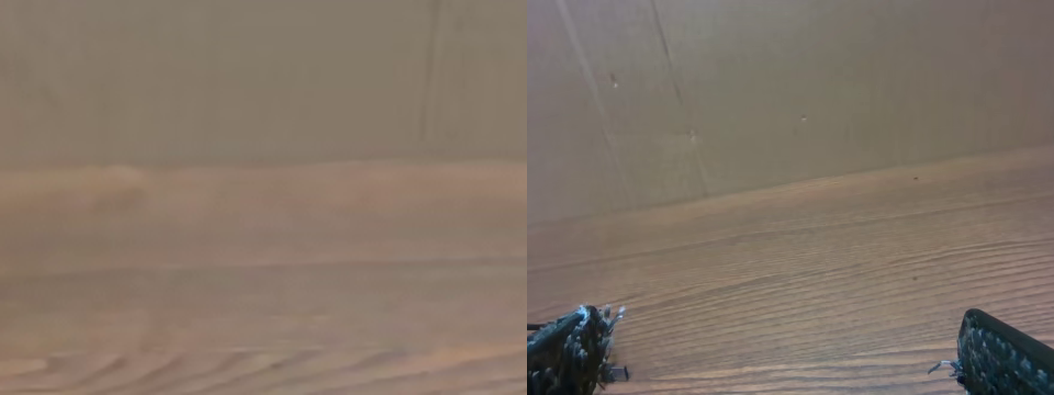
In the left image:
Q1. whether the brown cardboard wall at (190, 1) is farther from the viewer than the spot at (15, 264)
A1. Yes.

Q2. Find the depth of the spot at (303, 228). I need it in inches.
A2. 20.5 inches.

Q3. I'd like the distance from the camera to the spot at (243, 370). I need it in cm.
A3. 38.7 centimetres.

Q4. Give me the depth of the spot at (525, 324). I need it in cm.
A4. 42.0 centimetres.

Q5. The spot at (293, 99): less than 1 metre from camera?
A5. Yes.

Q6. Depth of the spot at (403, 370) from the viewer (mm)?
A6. 384 millimetres.

